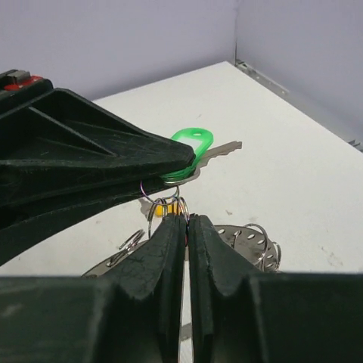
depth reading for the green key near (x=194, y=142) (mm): 169
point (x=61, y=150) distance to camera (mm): 150
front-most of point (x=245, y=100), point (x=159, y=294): point (x=159, y=294)
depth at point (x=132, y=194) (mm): 151
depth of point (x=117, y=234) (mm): 480
